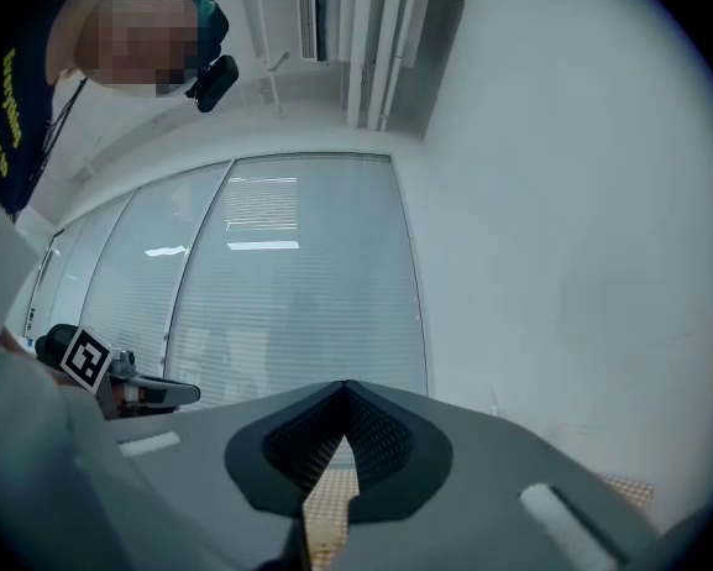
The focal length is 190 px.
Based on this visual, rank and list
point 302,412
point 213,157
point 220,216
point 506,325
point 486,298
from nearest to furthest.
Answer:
point 302,412
point 506,325
point 486,298
point 220,216
point 213,157

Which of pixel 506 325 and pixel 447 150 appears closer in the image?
pixel 506 325

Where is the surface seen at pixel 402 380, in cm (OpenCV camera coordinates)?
(16.9, 34.4, 62.8)

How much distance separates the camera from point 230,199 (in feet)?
2.986

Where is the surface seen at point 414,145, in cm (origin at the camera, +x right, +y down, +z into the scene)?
(44.8, -106.8, 121.1)

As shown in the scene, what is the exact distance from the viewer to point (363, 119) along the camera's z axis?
1.223m

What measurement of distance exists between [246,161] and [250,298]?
1.051m

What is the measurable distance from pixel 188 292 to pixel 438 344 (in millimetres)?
1108

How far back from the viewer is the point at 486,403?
1.873 feet

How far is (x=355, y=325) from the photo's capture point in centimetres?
69.6

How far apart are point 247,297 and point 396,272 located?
634 mm

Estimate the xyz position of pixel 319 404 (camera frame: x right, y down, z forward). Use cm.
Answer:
(-1.8, 6.0, 8.2)

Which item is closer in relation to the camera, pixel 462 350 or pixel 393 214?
pixel 462 350

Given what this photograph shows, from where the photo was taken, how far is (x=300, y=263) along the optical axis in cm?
77.8

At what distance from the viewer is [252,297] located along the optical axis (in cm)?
70.7

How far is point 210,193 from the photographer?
91.7 centimetres

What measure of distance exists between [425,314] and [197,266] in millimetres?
1070

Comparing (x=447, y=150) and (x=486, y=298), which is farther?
(x=447, y=150)

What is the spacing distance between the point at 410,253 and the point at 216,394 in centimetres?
100.6

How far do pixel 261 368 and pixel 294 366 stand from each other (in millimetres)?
130

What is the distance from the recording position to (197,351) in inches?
23.56

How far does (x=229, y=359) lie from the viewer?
60.7 centimetres

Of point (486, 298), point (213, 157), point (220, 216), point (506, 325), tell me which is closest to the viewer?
point (506, 325)
